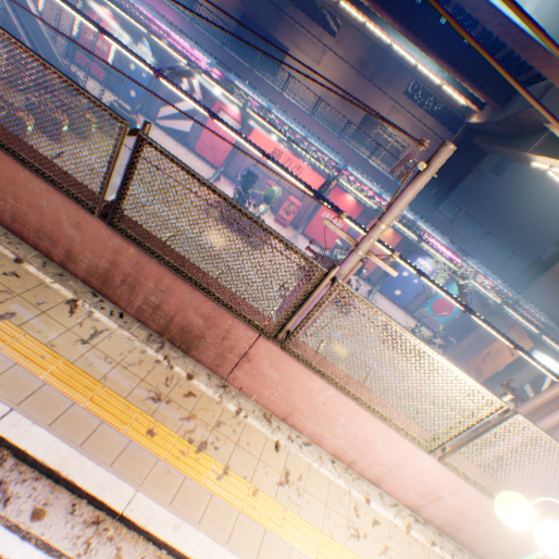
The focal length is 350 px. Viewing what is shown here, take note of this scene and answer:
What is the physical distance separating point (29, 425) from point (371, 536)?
4095mm

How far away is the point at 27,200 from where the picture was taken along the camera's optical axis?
4.43m

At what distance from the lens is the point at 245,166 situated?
27161mm

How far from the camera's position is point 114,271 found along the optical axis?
177 inches

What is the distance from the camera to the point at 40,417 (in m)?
3.28

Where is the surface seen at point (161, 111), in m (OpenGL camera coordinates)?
(-8.78, 12.44, -27.12)

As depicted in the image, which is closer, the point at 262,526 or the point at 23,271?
the point at 262,526

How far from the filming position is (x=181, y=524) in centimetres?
321

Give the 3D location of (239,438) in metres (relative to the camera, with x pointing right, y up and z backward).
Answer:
(-0.49, -2.00, -4.24)

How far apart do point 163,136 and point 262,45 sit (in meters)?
25.3

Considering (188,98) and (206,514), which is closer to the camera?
(206,514)

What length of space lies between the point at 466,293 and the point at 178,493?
13.5 metres

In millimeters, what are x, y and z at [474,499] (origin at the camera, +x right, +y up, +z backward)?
(2620, -2959, -4417)

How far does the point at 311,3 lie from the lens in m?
40.5

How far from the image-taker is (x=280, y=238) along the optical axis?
3659 millimetres

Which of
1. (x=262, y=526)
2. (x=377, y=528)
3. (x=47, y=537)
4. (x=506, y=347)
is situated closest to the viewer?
(x=47, y=537)

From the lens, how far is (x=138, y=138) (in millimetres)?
3668

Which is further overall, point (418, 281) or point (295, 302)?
point (418, 281)

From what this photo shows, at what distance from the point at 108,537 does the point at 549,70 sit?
16817 mm

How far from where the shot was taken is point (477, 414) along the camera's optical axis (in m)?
3.89

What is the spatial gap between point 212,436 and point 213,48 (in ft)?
89.2

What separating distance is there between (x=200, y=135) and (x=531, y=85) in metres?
21.3

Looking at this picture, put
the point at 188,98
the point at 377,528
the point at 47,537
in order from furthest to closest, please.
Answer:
the point at 188,98 > the point at 377,528 > the point at 47,537
